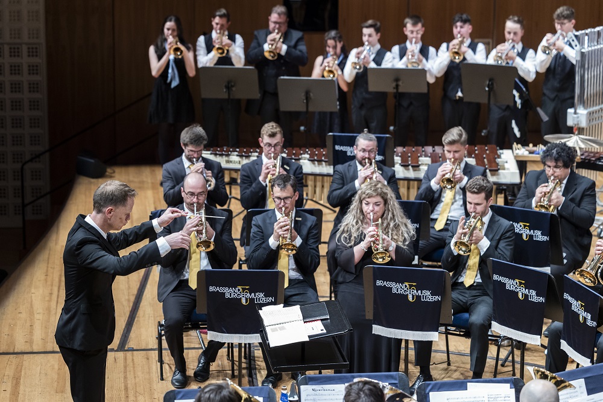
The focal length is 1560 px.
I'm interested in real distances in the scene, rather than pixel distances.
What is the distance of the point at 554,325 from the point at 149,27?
1413 cm

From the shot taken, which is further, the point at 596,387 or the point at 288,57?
the point at 288,57

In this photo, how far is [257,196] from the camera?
44.6 ft

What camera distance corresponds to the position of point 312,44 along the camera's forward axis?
79.3 ft

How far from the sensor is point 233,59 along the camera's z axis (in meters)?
19.1

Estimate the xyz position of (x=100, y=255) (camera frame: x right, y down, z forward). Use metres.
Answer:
(-1.11, 0.30, 8.62)

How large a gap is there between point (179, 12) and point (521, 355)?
14452 millimetres

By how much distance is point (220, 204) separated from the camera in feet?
44.8

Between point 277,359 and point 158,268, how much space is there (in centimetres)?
310

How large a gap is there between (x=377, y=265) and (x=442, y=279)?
0.47 m

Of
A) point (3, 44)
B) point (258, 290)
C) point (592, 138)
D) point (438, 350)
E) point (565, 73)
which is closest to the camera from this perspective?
point (258, 290)

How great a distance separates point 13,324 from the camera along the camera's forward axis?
13.0 meters

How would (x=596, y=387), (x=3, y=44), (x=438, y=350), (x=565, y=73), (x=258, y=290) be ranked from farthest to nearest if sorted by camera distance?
(x=3, y=44), (x=565, y=73), (x=438, y=350), (x=258, y=290), (x=596, y=387)

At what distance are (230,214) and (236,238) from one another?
15.2 feet

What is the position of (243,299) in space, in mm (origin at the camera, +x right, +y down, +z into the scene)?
(-375, 635, 10055)

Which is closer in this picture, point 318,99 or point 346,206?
point 346,206

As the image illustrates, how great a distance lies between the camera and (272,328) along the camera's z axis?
890cm

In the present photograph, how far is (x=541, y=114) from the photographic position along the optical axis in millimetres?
16906

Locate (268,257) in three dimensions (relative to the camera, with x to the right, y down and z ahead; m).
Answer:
(-0.24, 0.41, 11.41)

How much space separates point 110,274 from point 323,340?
4.53ft

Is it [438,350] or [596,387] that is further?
[438,350]

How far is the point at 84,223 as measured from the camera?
883 cm

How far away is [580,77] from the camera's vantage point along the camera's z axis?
53.9ft
